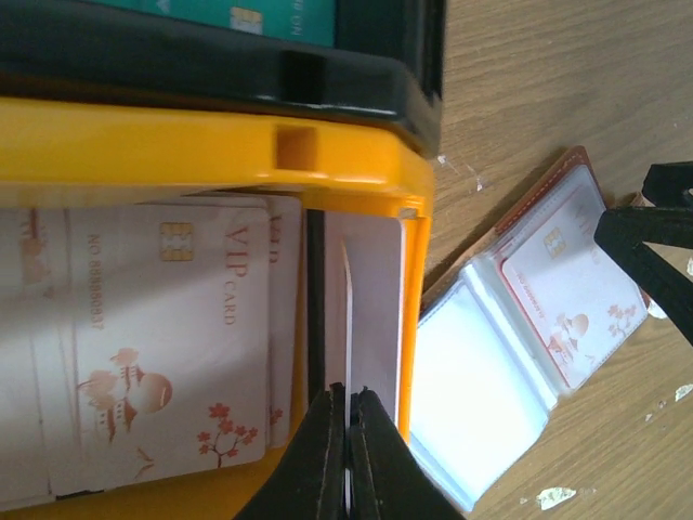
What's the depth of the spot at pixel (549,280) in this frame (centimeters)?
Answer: 18.1 centimeters
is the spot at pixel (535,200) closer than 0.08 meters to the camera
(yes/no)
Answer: No
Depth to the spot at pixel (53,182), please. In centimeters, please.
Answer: 5.6 centimeters
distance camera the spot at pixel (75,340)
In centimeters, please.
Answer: 11.4 centimeters
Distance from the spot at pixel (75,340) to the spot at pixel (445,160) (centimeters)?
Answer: 13.7 centimeters
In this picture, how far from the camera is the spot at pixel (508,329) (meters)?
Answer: 0.180 meters
